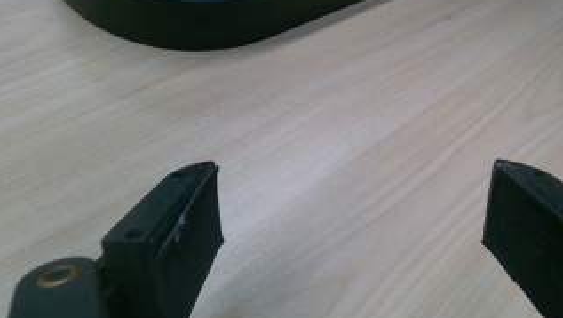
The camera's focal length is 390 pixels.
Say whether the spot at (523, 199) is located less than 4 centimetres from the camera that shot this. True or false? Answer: false
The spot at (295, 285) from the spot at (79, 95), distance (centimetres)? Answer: 12.4 centimetres
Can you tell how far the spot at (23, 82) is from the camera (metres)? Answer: 0.176 metres
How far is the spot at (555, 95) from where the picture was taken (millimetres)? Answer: 212 millimetres
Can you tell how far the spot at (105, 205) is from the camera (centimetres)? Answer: 15.2 centimetres
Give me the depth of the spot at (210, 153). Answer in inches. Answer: 6.6 inches
